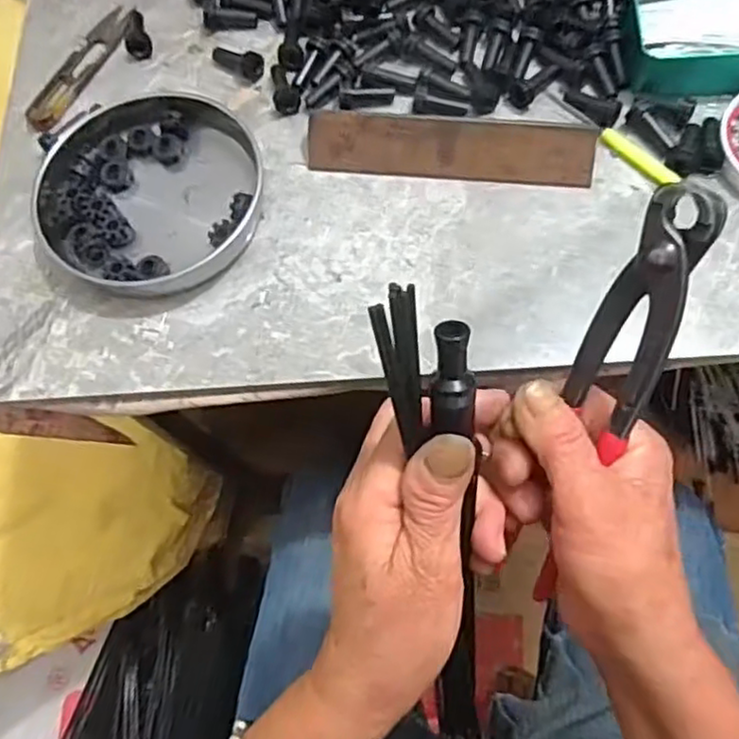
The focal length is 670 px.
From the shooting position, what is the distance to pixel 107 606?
878 millimetres

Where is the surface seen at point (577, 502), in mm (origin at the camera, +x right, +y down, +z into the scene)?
(83, 52, 261)

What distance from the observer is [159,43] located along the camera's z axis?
506mm

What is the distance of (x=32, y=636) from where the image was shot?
0.869 m

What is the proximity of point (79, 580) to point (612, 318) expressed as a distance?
814 millimetres

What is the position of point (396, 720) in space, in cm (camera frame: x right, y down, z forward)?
(1.2, 13.8, 26.6)

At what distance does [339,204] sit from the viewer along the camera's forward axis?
0.441 meters

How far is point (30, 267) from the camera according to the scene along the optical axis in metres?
0.449

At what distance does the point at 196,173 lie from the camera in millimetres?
468

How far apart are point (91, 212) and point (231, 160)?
97mm

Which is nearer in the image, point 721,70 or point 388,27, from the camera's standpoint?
point 721,70

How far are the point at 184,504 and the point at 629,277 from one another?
73.0 centimetres

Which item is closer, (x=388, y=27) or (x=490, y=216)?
(x=490, y=216)

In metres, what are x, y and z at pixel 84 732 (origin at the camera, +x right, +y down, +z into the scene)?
(-0.446, 0.574, 1.099)

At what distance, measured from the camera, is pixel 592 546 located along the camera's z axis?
25.6 centimetres

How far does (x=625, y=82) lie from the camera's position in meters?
0.447

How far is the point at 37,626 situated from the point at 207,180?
68.0 centimetres

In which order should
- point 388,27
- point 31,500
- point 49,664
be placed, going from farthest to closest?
point 49,664
point 31,500
point 388,27

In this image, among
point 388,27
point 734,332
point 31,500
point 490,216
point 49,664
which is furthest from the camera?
point 49,664

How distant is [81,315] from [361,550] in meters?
0.265

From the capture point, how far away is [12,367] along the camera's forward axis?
1.397 ft

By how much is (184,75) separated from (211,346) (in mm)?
218
